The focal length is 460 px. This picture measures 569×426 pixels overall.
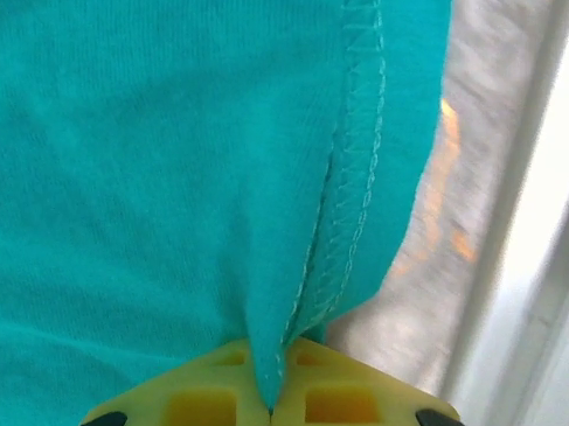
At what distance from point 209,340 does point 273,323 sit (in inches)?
0.68

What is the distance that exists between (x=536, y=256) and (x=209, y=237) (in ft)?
0.202

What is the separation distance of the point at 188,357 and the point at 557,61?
0.084 m

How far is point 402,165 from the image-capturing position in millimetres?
76

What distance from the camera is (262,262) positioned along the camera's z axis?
8.1cm

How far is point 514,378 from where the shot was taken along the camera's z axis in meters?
0.104

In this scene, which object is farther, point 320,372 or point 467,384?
point 467,384

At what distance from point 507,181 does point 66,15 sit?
0.077m

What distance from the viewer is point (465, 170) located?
0.261ft

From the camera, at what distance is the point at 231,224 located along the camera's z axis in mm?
81

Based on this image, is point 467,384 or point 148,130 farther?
point 467,384

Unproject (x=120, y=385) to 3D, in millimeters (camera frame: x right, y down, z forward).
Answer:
(-35, 37, 98)

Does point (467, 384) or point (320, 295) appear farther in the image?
point (467, 384)

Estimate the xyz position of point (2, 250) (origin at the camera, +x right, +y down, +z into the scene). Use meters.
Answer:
(-0.052, 0.007, 0.082)

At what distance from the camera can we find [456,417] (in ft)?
0.211

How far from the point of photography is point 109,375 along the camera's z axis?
96 millimetres

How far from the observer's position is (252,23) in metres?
0.067

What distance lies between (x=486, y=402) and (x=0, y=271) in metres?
0.106

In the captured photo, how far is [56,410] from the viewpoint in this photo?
100 millimetres

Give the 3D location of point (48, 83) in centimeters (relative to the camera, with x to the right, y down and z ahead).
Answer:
(-3.8, -2.1, 7.0)
